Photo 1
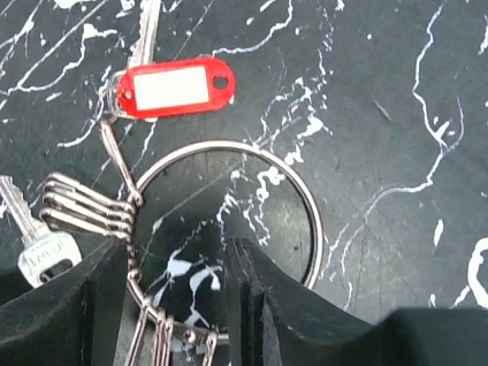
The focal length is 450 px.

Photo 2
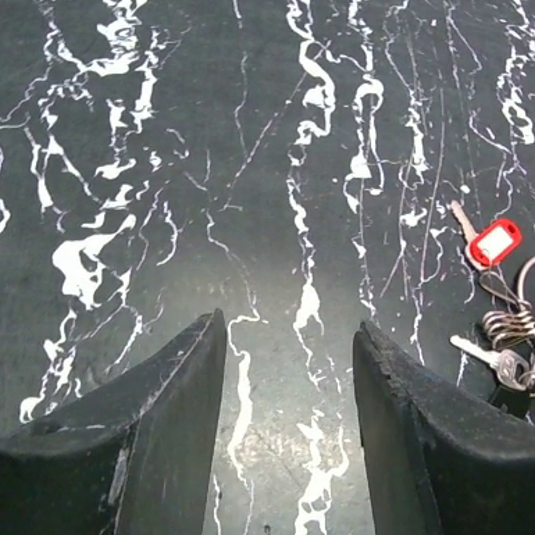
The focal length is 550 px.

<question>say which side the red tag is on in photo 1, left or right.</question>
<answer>left</answer>
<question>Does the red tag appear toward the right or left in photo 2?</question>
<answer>right</answer>
